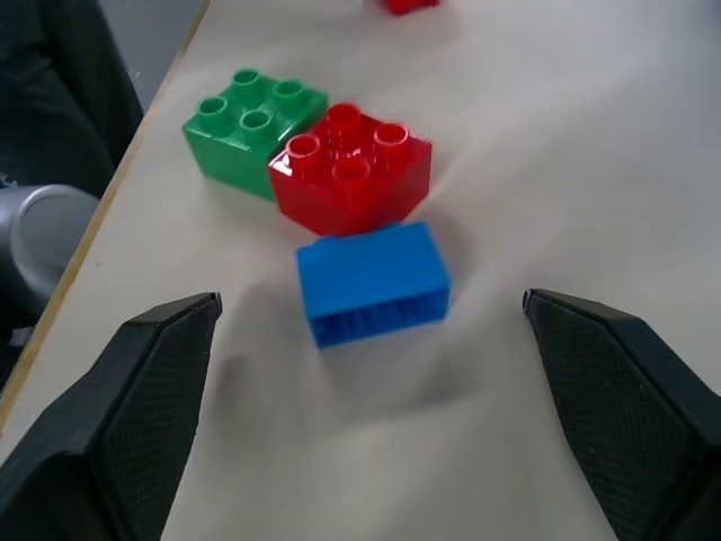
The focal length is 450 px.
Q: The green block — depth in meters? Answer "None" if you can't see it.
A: The depth is 0.122 m.
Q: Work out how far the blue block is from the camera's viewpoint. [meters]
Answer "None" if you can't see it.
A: Approximately 0.095 m.
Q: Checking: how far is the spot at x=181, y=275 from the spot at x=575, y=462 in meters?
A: Approximately 0.102 m.
